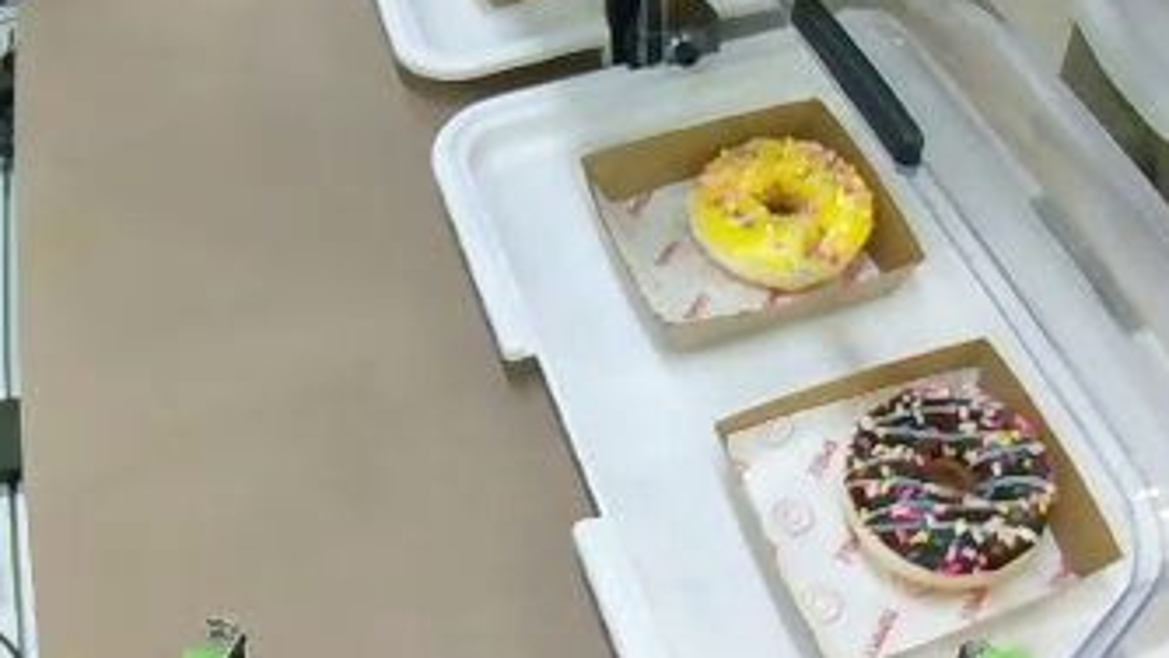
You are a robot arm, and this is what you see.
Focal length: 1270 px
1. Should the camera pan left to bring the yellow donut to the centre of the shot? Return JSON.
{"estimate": "no"}
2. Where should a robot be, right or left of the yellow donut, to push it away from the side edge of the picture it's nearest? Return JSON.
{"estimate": "right"}
